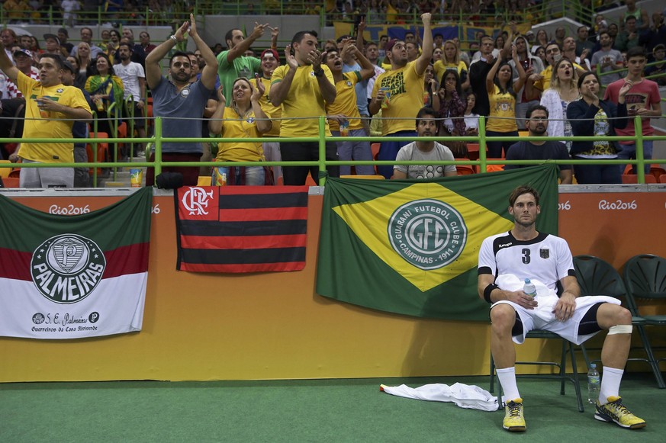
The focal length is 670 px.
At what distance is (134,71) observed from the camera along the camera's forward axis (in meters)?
12.1

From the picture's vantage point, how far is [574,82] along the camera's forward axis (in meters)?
8.97

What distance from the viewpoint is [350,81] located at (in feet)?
28.8

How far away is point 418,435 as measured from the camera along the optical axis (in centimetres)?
493

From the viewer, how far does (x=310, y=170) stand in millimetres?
7285

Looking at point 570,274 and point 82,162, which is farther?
point 82,162

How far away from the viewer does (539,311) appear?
18.3ft

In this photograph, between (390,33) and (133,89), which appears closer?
(133,89)

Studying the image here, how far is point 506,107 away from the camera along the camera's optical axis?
1011cm

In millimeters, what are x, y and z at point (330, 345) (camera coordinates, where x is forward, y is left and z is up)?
(6773, 23, -1255)

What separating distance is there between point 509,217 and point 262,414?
325 centimetres

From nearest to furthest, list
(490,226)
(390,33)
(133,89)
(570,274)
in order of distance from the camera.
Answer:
1. (570,274)
2. (490,226)
3. (133,89)
4. (390,33)

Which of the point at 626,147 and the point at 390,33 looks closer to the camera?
the point at 626,147

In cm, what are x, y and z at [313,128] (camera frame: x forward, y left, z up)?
(731, 21, 101)

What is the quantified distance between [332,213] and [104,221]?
7.56 feet

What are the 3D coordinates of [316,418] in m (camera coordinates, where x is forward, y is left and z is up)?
(5.37, 0.13, -1.58)

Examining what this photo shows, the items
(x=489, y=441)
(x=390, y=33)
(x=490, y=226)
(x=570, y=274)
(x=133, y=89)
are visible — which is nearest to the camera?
(x=489, y=441)

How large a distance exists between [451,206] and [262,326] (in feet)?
7.51

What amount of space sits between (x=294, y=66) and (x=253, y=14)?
14.7 meters

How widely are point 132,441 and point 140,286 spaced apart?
217cm

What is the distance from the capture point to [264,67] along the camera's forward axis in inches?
363

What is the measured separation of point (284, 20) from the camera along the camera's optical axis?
20.4 metres

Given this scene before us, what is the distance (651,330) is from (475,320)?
1897 mm
